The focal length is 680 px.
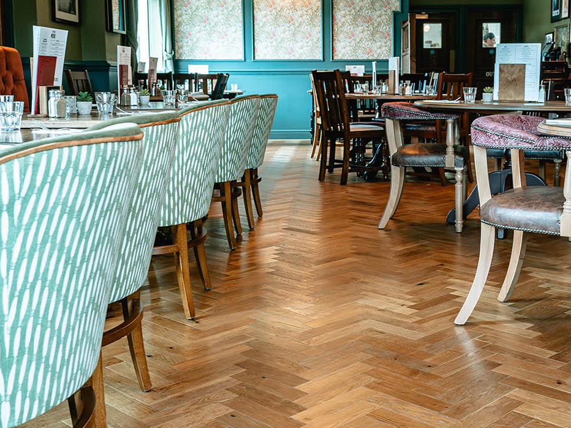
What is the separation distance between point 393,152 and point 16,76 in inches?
125

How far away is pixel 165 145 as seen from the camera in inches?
75.2

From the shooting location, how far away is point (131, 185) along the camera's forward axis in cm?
124

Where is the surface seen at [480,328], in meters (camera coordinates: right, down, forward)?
(0.73, 0.43, 2.54)

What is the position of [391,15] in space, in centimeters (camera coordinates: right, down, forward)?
(166, -310, 1042)

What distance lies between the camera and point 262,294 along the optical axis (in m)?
3.04

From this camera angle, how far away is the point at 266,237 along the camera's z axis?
4.18 meters

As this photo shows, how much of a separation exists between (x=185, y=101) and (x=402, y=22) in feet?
20.0

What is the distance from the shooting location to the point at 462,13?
11.2 meters

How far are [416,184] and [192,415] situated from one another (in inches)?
176

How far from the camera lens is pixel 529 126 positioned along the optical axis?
2.38m

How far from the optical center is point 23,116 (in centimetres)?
337

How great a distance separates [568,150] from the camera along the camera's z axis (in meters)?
2.21

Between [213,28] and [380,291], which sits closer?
[380,291]

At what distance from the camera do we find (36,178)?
0.96 m

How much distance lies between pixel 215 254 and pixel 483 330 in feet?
5.61

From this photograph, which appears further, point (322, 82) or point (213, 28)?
point (213, 28)

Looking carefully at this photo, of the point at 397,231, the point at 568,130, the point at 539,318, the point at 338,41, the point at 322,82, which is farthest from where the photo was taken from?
the point at 338,41

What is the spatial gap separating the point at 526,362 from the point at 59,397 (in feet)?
5.18

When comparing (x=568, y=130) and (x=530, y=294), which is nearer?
(x=568, y=130)

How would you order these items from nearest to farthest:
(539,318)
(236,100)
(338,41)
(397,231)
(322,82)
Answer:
1. (539,318)
2. (236,100)
3. (397,231)
4. (322,82)
5. (338,41)

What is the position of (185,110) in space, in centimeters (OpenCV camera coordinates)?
(-37, -38, 256)

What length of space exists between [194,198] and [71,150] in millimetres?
1692
